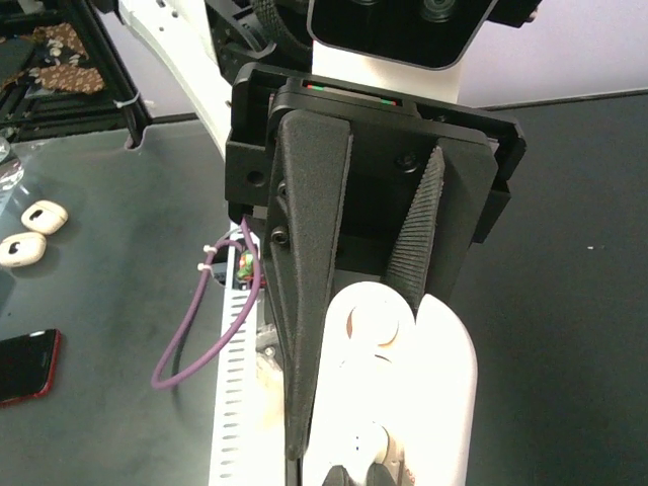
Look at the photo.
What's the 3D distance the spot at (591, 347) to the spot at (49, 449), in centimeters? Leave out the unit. 54.6
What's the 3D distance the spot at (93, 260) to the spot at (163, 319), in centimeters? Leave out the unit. 14.4
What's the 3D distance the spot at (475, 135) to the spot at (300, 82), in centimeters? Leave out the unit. 5.7
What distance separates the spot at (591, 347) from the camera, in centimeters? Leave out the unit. 43.1
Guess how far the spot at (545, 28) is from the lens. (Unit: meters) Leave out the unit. 0.631
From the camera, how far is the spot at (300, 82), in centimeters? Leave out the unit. 13.8
